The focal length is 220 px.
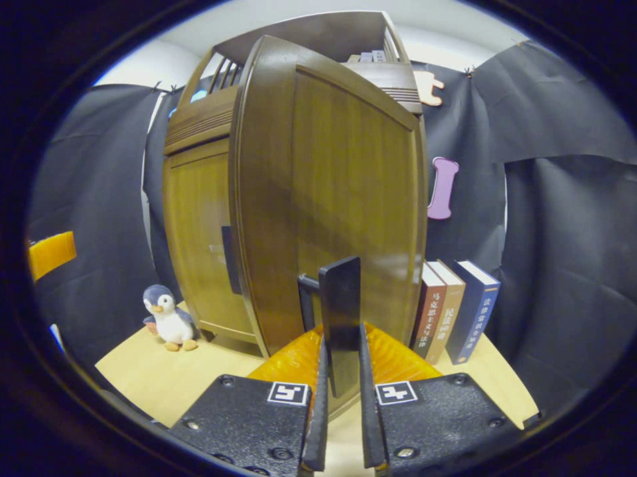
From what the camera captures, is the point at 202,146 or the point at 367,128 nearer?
the point at 367,128

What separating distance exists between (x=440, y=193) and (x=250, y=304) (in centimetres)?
78.8

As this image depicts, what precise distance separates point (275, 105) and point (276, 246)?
9.3cm

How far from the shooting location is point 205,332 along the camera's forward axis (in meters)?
0.364

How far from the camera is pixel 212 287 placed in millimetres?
272

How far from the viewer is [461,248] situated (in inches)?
28.02

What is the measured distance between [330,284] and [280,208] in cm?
5.3

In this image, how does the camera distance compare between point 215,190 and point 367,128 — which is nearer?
point 367,128

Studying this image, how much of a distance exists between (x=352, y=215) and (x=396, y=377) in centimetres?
12.0

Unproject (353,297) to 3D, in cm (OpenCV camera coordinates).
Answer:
(1.8, 3.6, 11.0)

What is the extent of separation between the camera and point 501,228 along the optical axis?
24.62 inches

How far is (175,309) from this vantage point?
30.4cm

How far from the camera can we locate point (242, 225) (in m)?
0.101

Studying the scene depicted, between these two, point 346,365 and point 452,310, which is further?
point 452,310

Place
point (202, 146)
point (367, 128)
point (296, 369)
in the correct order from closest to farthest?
point (296, 369) → point (367, 128) → point (202, 146)

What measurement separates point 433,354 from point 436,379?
12.86 inches

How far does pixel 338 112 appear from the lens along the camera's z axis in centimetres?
12.9

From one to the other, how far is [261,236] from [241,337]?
0.272m

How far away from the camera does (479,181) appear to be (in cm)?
64.2

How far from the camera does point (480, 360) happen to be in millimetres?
280

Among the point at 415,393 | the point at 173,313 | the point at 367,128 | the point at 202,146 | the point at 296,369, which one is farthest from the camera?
the point at 173,313

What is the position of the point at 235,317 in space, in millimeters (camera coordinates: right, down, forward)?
(-125, 130, 279)

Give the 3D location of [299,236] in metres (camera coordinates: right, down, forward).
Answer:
(-0.011, -0.002, 0.124)
